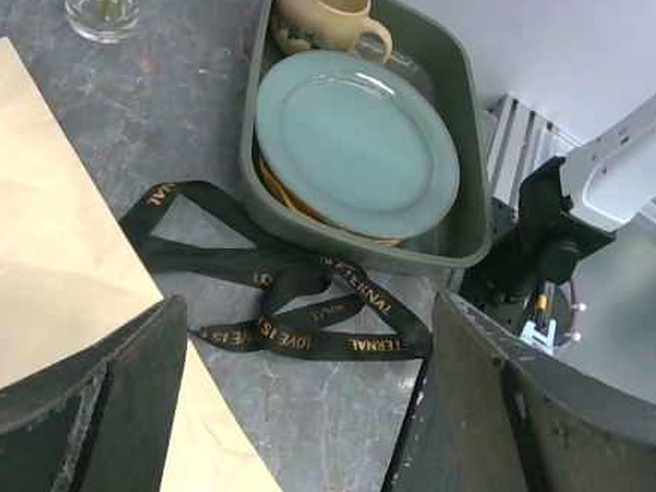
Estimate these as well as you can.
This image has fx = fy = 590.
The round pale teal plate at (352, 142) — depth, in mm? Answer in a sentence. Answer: I'd say 585 mm.
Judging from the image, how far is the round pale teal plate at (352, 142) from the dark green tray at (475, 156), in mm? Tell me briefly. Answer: Close to 134 mm.
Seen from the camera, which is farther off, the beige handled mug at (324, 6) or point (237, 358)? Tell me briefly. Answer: the beige handled mug at (324, 6)
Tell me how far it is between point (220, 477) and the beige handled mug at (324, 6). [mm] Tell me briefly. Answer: Looks like 440 mm.
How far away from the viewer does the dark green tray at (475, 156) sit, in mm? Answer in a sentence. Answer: The dark green tray at (475, 156) sits about 617 mm away.
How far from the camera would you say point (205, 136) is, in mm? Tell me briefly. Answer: Roughly 555 mm.
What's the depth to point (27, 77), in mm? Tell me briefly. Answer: Depth: 476 mm.
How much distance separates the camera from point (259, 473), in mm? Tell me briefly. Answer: 427 mm from the camera.
